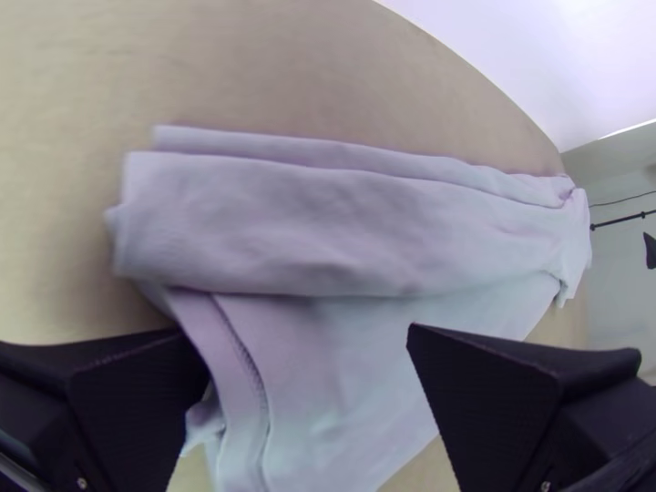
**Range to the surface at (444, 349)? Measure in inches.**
3.2 in.

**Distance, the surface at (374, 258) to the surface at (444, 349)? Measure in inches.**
2.4 in.

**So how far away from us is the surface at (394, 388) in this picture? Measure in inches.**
5.7 in.

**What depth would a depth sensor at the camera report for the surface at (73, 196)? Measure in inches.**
3.4 in.

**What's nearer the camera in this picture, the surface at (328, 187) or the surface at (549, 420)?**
The surface at (549, 420).

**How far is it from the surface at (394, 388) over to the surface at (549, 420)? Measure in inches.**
4.4 in.

